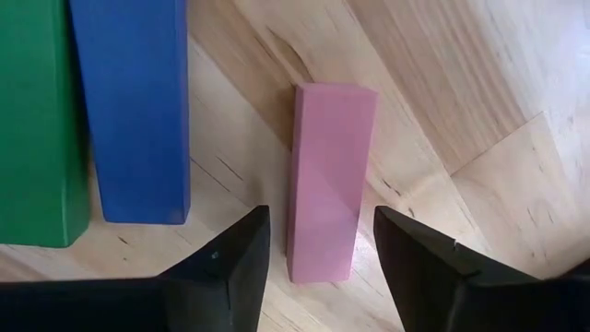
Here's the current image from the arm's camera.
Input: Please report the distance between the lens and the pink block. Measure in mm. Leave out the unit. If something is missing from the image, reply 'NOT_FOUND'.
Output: 99
